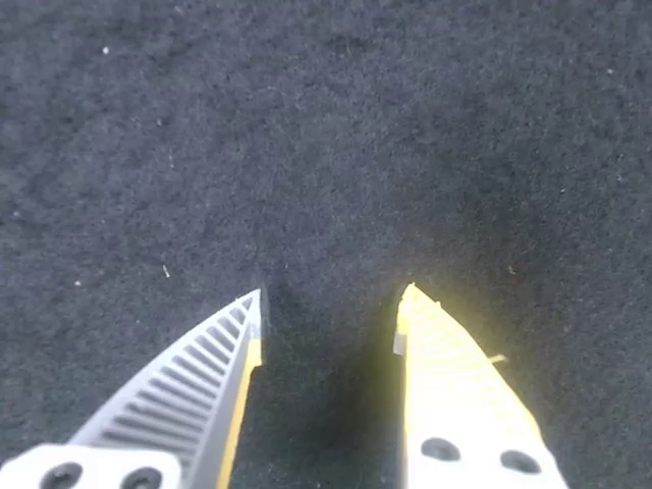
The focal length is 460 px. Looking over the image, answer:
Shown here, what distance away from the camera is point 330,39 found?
4.33 inches

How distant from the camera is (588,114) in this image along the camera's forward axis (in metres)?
0.12

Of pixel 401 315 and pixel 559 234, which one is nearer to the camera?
pixel 401 315

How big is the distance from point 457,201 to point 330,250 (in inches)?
1.44

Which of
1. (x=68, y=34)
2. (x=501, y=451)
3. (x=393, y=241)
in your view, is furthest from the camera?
(x=393, y=241)

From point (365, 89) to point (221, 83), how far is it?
0.04 meters

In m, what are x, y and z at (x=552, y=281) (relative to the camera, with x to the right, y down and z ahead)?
(0.068, 0.012, 0.133)

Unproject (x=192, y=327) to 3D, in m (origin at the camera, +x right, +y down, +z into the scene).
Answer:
(-0.032, 0.023, 0.120)

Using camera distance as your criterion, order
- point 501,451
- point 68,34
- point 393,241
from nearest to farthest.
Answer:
point 501,451 < point 68,34 < point 393,241

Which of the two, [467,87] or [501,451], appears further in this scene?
[467,87]

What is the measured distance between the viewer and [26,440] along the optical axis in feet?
0.40

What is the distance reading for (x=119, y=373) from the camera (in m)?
0.12

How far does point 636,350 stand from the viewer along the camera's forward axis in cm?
14.3

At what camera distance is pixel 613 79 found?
4.88 inches

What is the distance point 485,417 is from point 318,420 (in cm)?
6.1

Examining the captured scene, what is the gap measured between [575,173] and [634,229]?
26 mm

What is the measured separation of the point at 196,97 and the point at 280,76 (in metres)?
0.02

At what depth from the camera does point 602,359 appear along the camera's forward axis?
5.57 inches

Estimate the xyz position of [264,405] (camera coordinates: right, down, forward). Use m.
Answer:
(-0.014, 0.046, 0.127)

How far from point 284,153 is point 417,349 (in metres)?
0.06

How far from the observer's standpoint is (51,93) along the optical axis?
0.10 meters

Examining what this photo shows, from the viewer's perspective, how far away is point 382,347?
128mm
